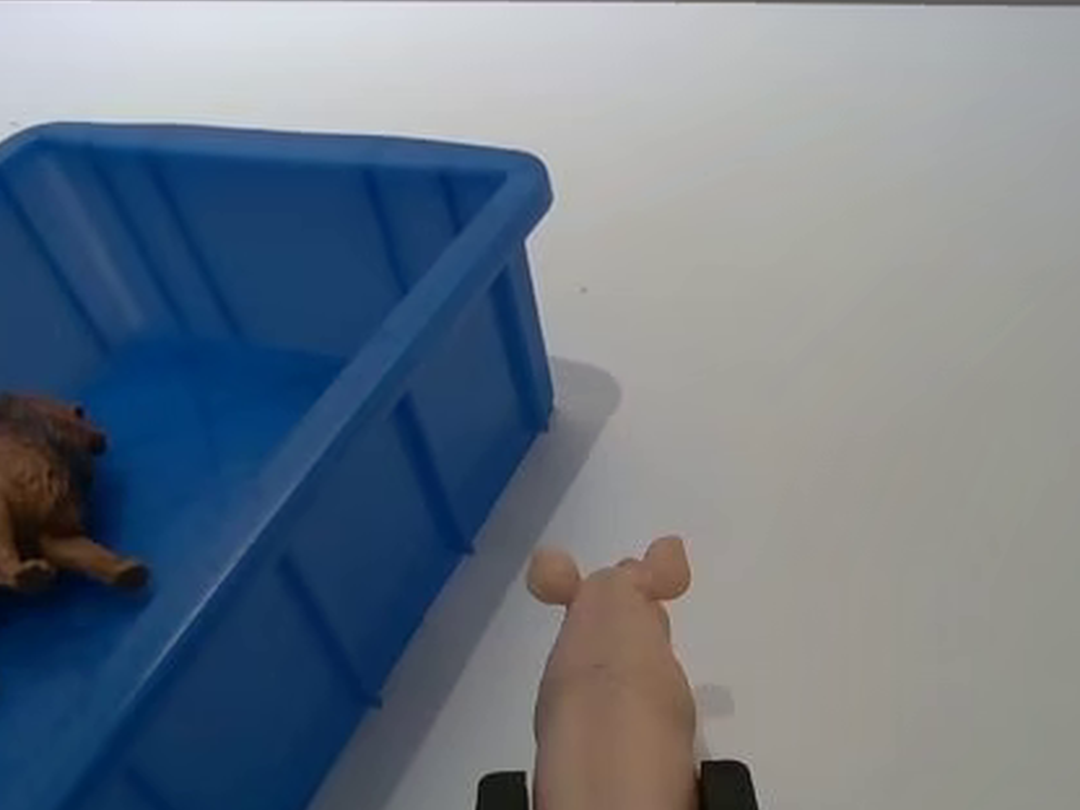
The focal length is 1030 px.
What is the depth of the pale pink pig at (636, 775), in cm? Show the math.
Physical size ~ 2.5 cm
Edges: (536, 783), (694, 771)
Size in pixels = sqrt((694 - 536)**2 + (783 - 771)**2) = 158 px
Distance from the camera = focal length * physical size / size in pixels = 1030 * 2.5 / 158 = 16.3 cm
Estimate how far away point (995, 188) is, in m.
0.34
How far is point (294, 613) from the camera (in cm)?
19.6
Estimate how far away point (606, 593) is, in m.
0.18
